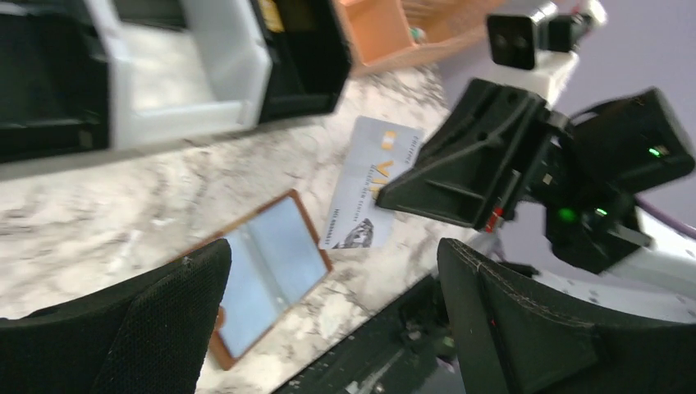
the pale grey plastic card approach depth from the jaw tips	65 mm
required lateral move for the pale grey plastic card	Right
